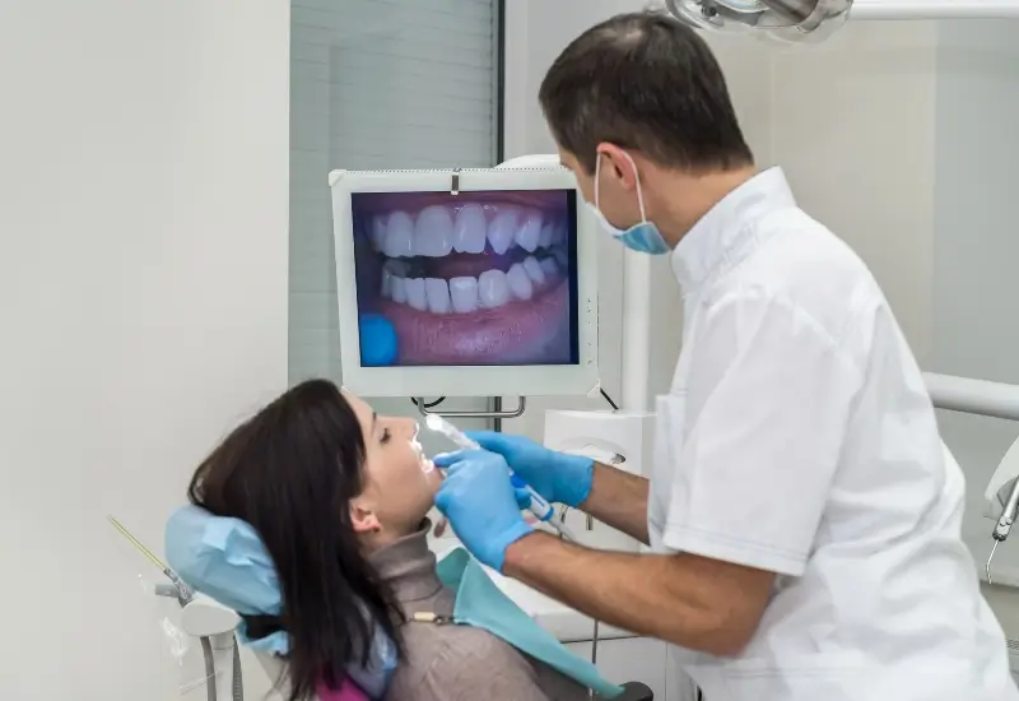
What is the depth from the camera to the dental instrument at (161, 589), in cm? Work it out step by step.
Opposite edges: (108, 516), (190, 602)
Physical size parallel to the image plane ≈ 19.9 cm
Apparent size = √((190 - 108)² + (602 - 516)²) = 119 px
Focal length ≈ 1010 px
Distance from the camera = focal length × physical size / apparent size = 1010 × 19.9 / 119 = 168.9 cm
